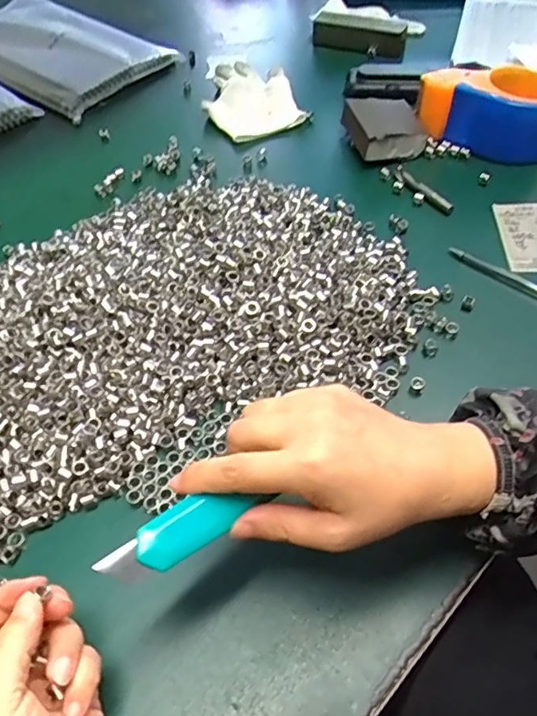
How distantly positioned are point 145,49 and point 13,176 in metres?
0.28

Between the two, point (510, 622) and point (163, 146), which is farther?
point (163, 146)

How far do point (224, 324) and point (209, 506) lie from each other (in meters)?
0.19

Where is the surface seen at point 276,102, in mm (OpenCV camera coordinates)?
(9, -298, 669)

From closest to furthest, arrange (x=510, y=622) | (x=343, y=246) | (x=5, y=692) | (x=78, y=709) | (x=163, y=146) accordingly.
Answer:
(x=5, y=692) < (x=78, y=709) < (x=510, y=622) < (x=343, y=246) < (x=163, y=146)

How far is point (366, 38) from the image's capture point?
0.75 m

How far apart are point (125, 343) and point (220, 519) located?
0.20 meters

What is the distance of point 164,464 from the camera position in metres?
0.37

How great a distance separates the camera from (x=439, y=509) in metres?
0.27

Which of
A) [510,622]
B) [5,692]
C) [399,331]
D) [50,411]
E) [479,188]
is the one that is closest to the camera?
[5,692]

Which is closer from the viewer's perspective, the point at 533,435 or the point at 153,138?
the point at 533,435

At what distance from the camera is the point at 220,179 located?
23.67 inches

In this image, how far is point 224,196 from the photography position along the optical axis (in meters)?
0.55

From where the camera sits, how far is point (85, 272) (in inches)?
18.06

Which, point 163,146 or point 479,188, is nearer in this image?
point 479,188

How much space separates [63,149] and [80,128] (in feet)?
0.18

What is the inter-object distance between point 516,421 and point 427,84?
0.45 meters

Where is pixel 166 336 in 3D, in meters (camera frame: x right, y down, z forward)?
(-0.079, -0.016, 0.428)

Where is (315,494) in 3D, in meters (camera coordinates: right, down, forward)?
(0.022, 0.063, 0.251)

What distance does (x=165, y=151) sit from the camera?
2.043 feet

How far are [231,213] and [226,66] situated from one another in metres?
0.32

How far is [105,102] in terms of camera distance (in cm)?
71.4

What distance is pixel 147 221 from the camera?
0.54 m
